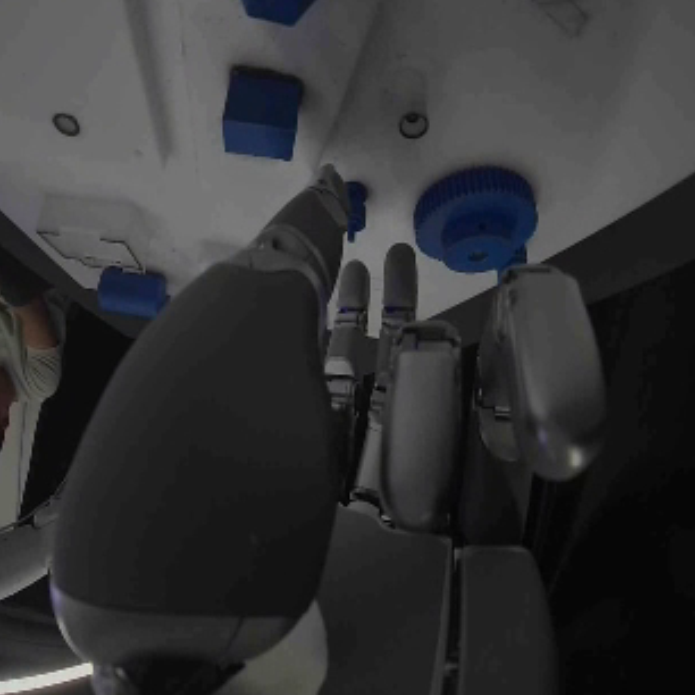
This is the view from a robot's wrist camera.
Let me know the depth of the spot at [57, 328]. 85 centimetres.
Tell me how far into the scene the spot at [339, 19] sits, measured from the camera. 6 centimetres.
I want the one farther from the camera, the spot at [389, 51] or the spot at [121, 289]. The spot at [121, 289].
In this photo, does the spot at [325, 60] lie less than 4 centimetres from the point the shot was taken from? No.
